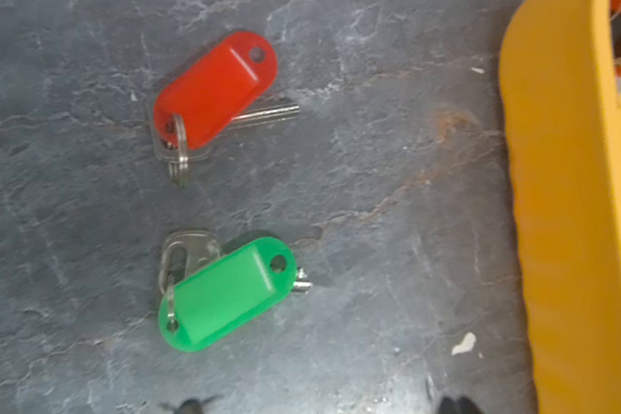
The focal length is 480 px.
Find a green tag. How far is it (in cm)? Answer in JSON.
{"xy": [244, 283], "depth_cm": 16.7}
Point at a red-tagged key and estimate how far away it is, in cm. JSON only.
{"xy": [210, 94], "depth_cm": 16.9}
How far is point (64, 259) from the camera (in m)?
0.156
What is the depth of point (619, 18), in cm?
21.2
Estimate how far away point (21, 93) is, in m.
0.156
